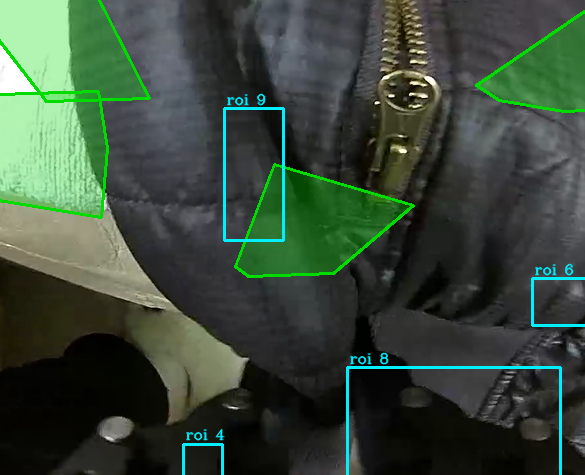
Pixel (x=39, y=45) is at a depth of 8 cm.
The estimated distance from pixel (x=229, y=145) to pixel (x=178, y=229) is 2 cm.
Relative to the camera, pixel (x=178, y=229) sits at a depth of 7 cm.
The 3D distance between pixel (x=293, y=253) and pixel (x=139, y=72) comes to 5 cm.
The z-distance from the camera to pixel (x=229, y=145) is 7 cm.
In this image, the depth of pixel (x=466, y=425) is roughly 7 cm.
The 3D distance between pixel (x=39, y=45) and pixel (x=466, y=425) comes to 14 cm.
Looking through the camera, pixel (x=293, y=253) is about 8 cm away.
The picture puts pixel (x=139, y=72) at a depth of 7 cm.
